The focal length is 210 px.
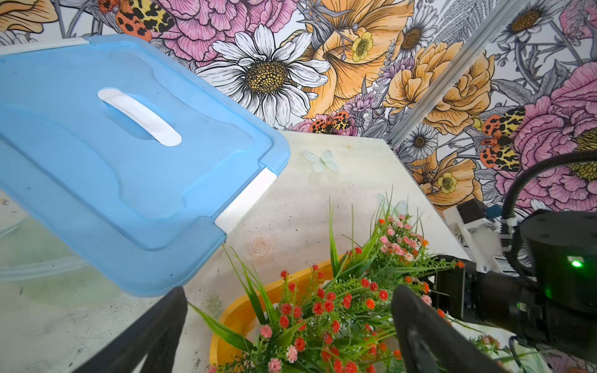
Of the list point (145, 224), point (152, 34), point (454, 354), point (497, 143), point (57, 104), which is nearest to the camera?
point (454, 354)

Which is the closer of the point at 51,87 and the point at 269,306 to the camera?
the point at 269,306

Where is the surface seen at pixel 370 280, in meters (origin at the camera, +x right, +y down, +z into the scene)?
(0.094, 0.113, 0.252)

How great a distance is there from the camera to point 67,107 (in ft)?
0.731

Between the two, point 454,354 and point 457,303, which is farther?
point 457,303

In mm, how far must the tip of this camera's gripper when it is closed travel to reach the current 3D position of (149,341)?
54

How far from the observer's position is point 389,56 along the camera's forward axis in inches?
22.82

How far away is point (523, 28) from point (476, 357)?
817mm

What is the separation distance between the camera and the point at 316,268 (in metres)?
0.240

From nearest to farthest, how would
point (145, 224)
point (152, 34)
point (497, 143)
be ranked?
point (145, 224)
point (152, 34)
point (497, 143)

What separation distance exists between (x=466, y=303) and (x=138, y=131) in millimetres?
417

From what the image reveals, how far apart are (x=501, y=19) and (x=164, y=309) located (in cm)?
88.8

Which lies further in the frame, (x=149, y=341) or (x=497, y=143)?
(x=497, y=143)

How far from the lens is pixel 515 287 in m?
0.227

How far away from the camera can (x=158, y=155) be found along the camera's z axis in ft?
0.738

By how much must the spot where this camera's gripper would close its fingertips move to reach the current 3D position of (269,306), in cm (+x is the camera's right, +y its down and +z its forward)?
(-2.1, 6.2, 10.3)

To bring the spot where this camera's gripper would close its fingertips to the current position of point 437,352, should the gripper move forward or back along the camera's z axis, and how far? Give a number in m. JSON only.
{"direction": "back", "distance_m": 0.024}

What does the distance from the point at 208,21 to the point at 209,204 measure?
0.380m

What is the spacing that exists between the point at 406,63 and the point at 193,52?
57.1 cm

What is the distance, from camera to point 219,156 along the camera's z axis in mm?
251

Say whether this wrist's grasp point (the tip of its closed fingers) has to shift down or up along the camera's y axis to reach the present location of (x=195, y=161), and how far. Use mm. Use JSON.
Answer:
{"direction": "up", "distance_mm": 70}

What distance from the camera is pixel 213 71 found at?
0.478m

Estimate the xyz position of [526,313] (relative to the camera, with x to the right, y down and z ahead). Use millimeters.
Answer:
(240, 127, 214)

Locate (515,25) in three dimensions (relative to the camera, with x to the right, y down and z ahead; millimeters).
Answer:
(578, -373, 540)

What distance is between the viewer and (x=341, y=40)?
0.511 metres

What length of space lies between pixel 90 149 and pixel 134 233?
0.328 feet

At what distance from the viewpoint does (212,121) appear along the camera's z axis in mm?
283
